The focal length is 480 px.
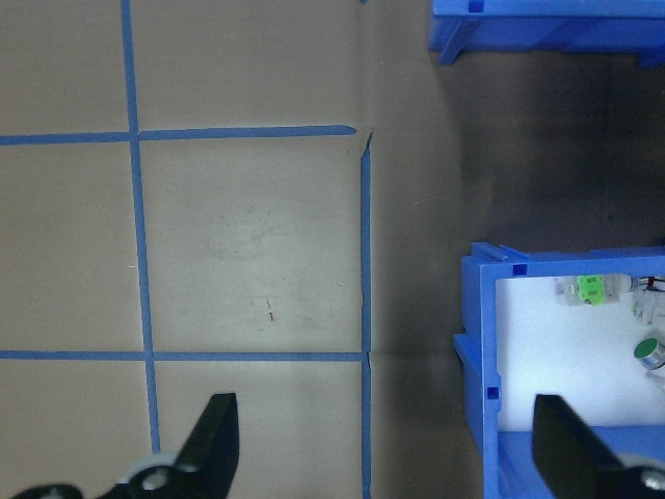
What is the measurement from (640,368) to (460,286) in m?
0.197

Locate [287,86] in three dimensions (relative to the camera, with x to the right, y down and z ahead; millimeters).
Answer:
(-50, -164, 484)

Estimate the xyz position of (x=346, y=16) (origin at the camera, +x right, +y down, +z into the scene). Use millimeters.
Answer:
(9, -230, 472)

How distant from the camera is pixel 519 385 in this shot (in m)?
0.497

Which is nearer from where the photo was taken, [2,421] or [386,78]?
[386,78]

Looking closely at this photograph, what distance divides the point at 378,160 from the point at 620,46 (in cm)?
24.1

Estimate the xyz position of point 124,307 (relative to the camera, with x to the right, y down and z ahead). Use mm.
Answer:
(-232, 62, 524)

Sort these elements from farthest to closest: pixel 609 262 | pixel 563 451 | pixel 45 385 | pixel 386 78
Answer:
1. pixel 45 385
2. pixel 386 78
3. pixel 609 262
4. pixel 563 451

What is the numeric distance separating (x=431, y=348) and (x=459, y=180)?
0.580 ft

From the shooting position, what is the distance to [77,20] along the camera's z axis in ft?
1.609

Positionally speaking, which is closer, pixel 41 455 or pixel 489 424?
pixel 489 424

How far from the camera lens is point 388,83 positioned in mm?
477

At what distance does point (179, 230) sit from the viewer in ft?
1.672

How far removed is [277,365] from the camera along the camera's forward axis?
52.0 cm

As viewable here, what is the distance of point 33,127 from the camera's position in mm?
507

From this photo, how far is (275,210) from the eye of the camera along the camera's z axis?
500 millimetres

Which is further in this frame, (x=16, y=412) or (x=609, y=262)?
(x=16, y=412)

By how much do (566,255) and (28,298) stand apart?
1.808 ft

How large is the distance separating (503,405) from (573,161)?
0.846ft

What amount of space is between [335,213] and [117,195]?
0.232 m

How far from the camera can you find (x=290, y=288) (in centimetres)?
50.9

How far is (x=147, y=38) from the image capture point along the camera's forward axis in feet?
1.601

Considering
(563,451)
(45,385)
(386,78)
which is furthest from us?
(45,385)
